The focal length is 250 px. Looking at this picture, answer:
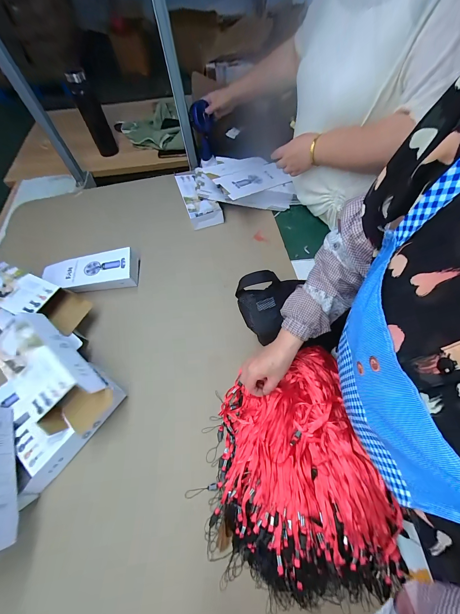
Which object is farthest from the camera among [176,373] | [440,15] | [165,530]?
[176,373]

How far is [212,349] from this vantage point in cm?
69.0

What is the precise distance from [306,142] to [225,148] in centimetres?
38.2

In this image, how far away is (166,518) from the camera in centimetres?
51.8

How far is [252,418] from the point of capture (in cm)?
46.9

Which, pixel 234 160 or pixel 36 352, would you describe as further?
pixel 234 160

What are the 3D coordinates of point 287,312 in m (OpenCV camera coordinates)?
(0.101, 0.009, 0.440)

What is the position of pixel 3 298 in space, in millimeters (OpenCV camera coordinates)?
(-514, -18, 561)

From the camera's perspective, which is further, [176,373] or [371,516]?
[176,373]

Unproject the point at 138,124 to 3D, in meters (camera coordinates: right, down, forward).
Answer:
(-0.406, -0.805, 1.093)

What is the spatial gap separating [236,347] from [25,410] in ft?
1.533

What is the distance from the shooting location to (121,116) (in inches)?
46.91

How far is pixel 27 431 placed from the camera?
18.73 inches

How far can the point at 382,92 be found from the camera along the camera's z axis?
0.463 metres

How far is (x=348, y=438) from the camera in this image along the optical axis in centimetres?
42.4

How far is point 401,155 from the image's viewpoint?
253 mm

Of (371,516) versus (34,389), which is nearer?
(371,516)

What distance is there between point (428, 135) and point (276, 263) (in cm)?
50.7

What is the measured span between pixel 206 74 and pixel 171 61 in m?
0.414

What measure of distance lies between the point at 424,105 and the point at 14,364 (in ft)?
2.871

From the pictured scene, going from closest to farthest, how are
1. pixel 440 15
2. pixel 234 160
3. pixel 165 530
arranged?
pixel 440 15 < pixel 165 530 < pixel 234 160

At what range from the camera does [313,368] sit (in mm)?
494

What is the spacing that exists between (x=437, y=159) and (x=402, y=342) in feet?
0.512
